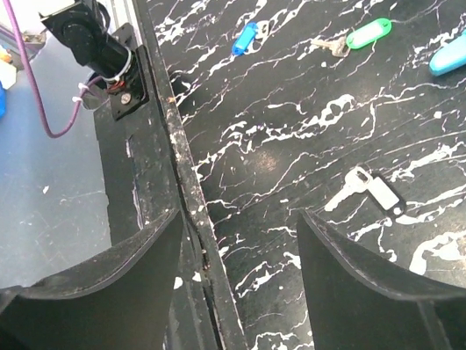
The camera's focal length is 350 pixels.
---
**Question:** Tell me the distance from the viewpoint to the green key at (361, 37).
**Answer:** 37.1 cm.

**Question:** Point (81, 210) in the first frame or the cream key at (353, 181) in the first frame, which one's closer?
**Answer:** The cream key at (353, 181) in the first frame.

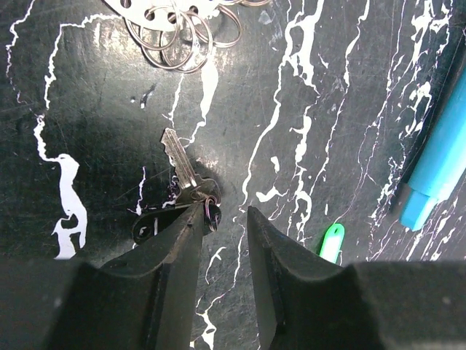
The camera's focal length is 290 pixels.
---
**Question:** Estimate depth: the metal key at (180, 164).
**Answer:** 14.1 cm.

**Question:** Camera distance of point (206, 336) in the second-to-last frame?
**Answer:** 35.9 cm.

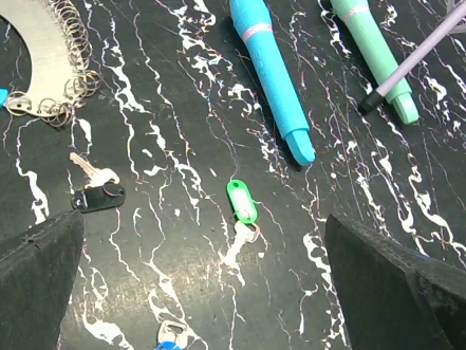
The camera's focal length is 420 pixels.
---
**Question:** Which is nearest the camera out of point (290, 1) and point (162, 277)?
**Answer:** Point (162, 277).

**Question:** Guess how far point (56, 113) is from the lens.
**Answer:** 39.1 cm.

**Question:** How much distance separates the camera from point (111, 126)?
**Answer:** 41.0 cm.

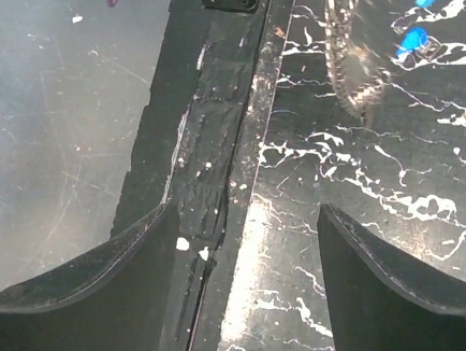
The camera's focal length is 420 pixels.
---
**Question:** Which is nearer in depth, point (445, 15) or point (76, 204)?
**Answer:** Point (445, 15).

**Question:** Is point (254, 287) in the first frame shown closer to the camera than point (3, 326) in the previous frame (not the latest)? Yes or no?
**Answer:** No.

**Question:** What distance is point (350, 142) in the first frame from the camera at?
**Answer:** 34.4 cm.

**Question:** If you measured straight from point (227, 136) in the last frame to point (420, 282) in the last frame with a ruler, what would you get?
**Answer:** 40.6 cm.

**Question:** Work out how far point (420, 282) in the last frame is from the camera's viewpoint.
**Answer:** 7.9 cm.

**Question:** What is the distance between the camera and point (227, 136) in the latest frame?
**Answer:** 47.7 cm.

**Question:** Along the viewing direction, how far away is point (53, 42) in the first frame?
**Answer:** 76.3 cm.

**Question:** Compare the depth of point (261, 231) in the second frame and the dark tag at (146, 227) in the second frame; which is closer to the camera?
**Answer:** Point (261, 231) in the second frame.

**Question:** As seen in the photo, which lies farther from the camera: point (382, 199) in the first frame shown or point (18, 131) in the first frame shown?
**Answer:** Point (18, 131) in the first frame shown.

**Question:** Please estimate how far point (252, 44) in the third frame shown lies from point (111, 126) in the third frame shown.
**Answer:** 19.6 cm.

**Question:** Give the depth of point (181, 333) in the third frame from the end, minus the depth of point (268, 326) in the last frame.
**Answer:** -34.0 cm.

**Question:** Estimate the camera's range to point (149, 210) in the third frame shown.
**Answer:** 38.4 cm.

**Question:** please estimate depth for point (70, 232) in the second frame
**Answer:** 12.7 cm.

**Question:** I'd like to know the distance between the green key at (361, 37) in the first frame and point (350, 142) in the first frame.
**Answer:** 12.3 cm.

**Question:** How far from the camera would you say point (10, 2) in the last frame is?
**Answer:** 59.3 cm.

